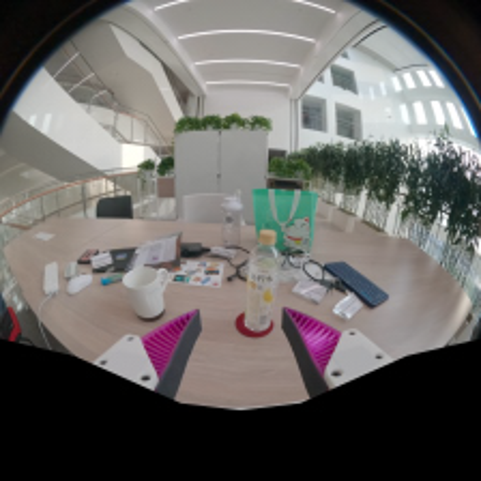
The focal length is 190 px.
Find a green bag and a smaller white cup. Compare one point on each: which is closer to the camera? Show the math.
Green bag: pixel (290, 213), depth ~ 71.1 cm
Smaller white cup: pixel (147, 286), depth ~ 34.5 cm
Compare the depths: 34.5 < 71.1
Closer: smaller white cup
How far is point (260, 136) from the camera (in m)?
2.733
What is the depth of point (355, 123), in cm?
464.5
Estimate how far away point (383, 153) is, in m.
2.032
